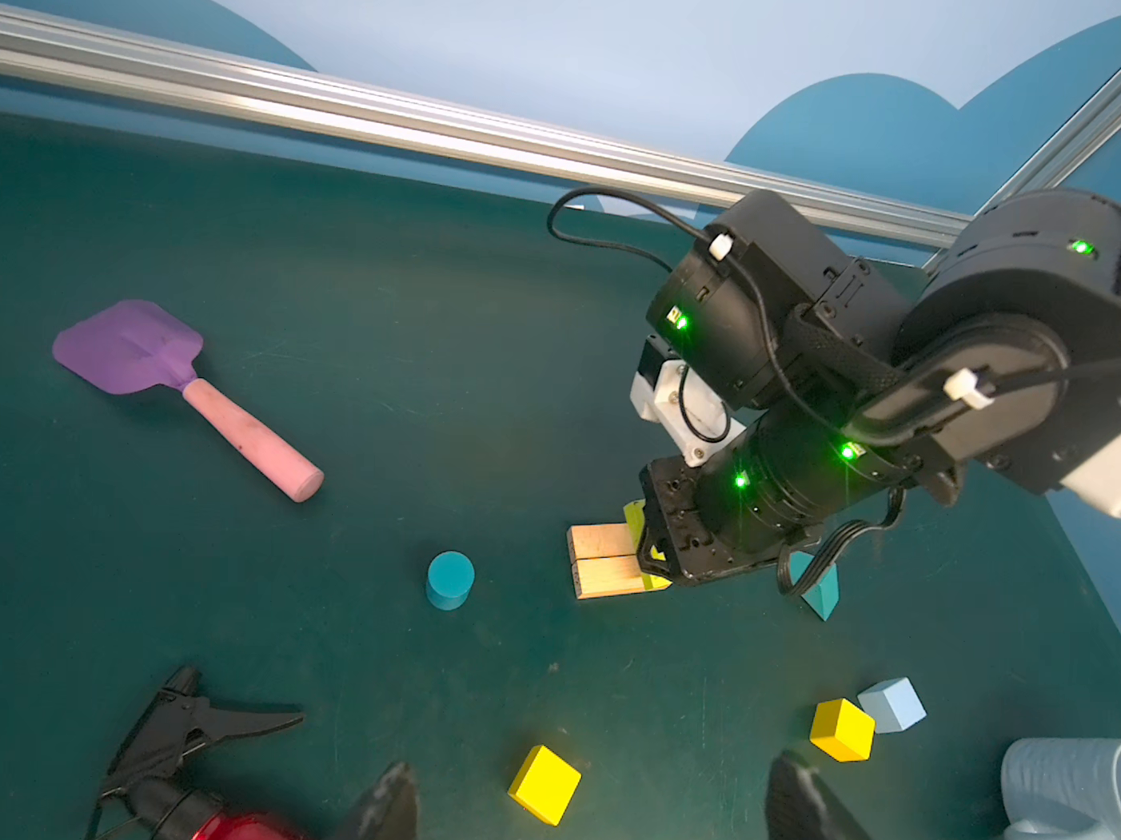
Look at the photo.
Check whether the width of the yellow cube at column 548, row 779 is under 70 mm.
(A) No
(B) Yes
B
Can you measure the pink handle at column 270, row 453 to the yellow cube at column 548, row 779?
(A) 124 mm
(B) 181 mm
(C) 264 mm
C
